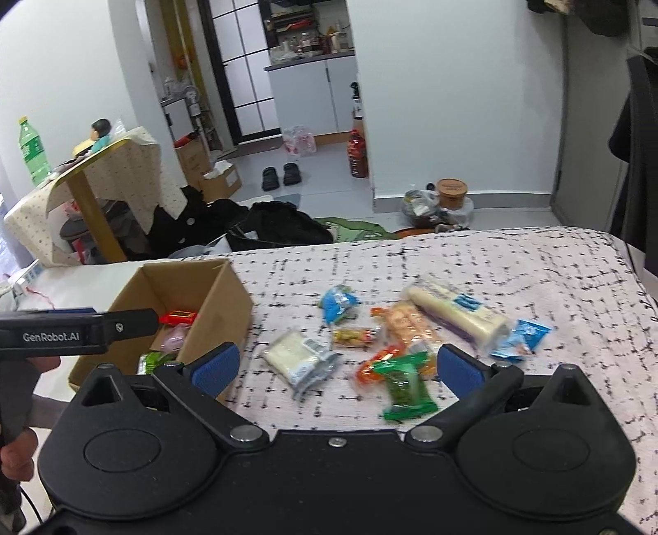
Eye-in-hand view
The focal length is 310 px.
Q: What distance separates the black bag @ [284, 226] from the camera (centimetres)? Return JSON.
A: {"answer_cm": 114.8}
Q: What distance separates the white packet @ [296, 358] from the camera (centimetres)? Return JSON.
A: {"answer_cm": 30.8}
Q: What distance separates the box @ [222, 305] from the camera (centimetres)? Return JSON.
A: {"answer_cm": 31.5}
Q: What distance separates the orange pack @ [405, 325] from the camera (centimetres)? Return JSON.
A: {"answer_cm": 31.7}
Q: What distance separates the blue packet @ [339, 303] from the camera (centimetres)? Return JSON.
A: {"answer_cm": 36.1}
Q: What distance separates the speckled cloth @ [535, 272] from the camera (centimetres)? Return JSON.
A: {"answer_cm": 32.9}
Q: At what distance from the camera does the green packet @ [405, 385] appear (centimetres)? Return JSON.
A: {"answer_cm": 25.3}
